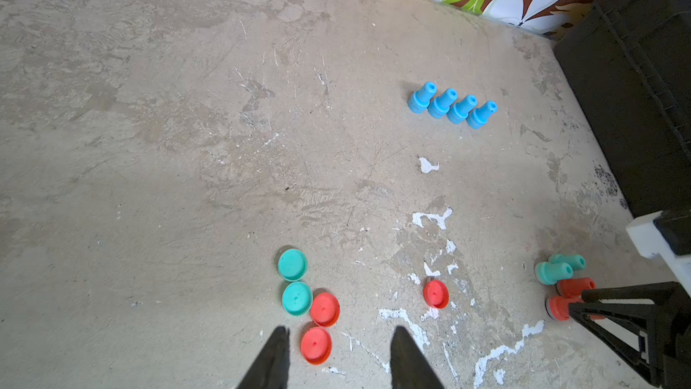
Prompt: Give me the side offset to the red cap at [317, 342], measured from the fingertips. No need to be exact.
Response: Roughly 2 cm left.

Prompt: What's the forward offset of the red cap at [317, 342] from the fingertips along the tool axis? No need to be exact.
Response: 9 cm more.

